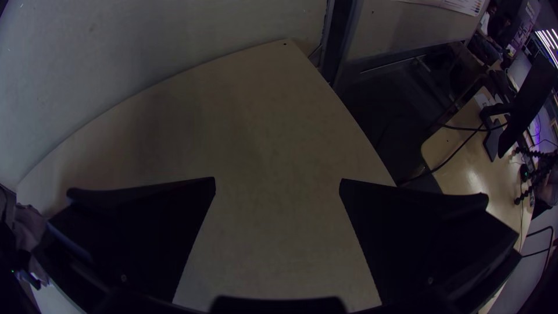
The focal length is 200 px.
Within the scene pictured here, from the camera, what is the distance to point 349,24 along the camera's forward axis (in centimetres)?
45.3

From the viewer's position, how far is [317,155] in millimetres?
288

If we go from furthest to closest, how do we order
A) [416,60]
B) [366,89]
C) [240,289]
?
[416,60] > [366,89] > [240,289]

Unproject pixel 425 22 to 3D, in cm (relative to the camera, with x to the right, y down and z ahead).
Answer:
(60.0, -44.8, 55.1)

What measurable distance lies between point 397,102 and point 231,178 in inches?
60.79

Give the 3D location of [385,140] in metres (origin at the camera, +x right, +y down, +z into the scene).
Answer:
(0.741, 0.054, 1.237)

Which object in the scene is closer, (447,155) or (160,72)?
(160,72)

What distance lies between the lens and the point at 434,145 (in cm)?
41.8

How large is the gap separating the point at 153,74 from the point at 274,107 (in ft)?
0.901

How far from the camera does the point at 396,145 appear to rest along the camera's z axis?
1218 millimetres

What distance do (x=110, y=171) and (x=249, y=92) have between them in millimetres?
305

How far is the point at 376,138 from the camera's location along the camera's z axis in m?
1.245

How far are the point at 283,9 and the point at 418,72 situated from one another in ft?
6.136

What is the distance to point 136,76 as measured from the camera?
0.336 metres

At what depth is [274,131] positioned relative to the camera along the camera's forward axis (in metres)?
0.307

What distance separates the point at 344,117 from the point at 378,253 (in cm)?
27.4

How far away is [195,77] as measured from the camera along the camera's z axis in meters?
0.366

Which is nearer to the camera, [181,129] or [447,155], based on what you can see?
[181,129]

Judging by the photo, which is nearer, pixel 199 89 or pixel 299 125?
pixel 299 125

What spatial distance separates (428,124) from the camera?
51.11 inches

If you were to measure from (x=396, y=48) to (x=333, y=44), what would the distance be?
1.131ft

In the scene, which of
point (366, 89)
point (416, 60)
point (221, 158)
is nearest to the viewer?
point (221, 158)

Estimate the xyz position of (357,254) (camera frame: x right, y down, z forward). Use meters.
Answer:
(0.107, 0.165, 0.218)
